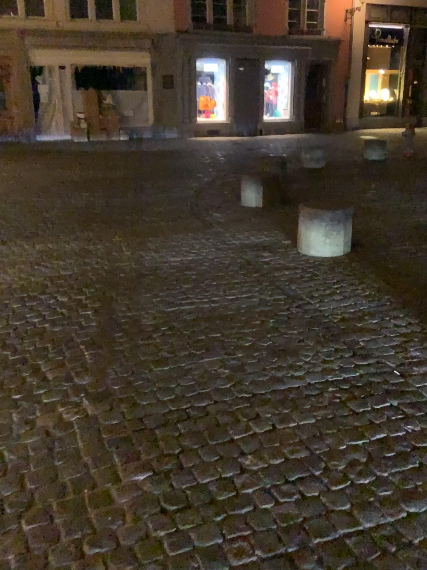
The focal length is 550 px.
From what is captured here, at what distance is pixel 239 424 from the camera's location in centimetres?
240

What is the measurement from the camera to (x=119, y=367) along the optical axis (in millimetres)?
2874

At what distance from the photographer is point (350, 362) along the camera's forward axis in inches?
116

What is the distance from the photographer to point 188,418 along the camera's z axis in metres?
2.43

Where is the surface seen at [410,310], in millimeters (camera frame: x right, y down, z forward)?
(1297, 170, 3604)

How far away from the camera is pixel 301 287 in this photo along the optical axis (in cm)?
404

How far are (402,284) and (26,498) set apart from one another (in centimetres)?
302

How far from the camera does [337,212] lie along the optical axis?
193 inches

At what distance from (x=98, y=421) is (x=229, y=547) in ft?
2.93

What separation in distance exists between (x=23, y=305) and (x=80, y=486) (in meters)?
1.96

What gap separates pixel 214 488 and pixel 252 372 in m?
0.90

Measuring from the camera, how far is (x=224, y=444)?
2254 millimetres

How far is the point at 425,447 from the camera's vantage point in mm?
2247

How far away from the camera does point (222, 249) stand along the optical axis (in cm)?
498

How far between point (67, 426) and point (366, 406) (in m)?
1.35

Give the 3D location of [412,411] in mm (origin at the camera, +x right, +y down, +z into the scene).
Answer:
(910, 576, 2508)

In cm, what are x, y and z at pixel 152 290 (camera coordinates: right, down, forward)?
(-44, 4, 396)

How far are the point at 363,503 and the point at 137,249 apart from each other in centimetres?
344

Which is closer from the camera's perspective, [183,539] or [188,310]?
[183,539]
